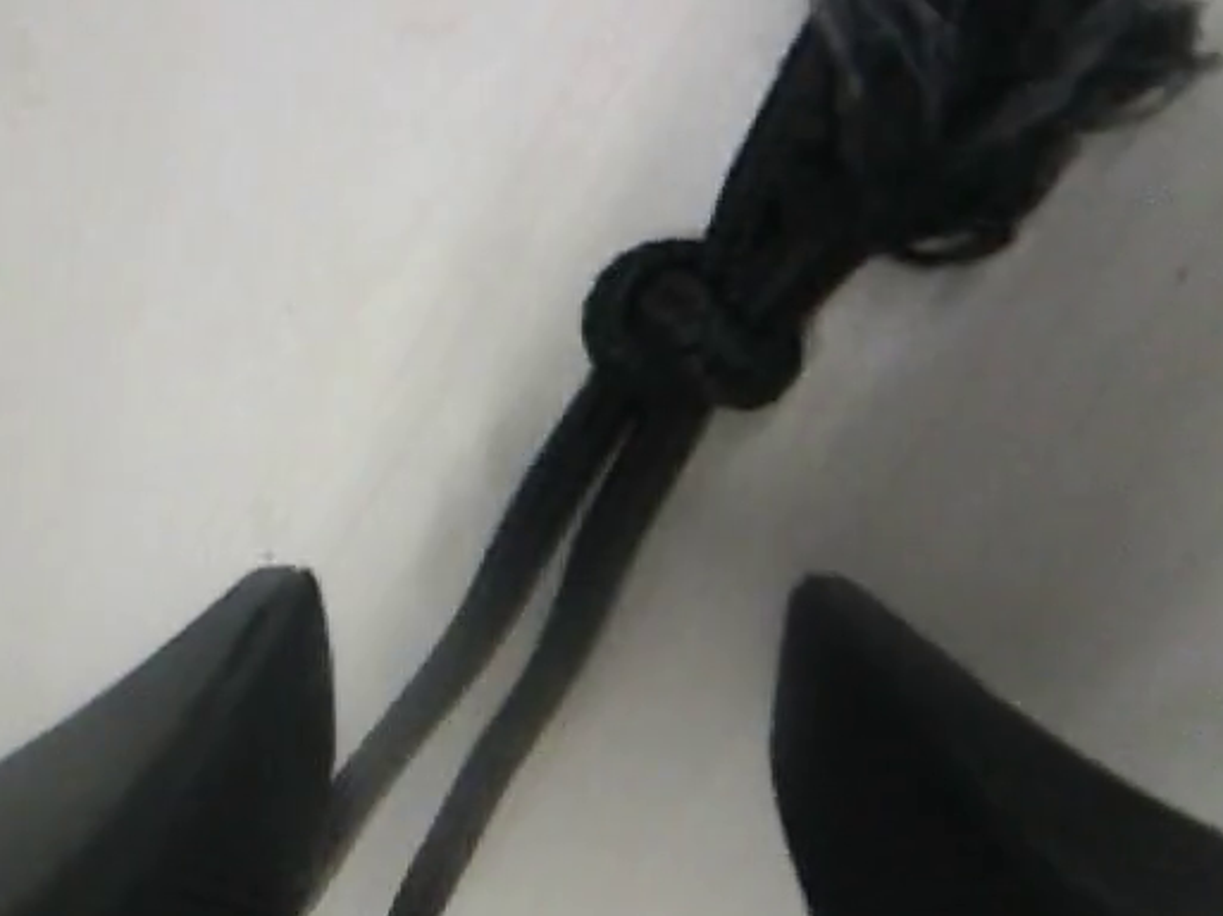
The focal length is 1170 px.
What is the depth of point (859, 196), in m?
0.115
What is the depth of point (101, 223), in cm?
17.2
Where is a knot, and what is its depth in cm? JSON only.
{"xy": [661, 332], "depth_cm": 12.9}
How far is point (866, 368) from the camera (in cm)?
12.5
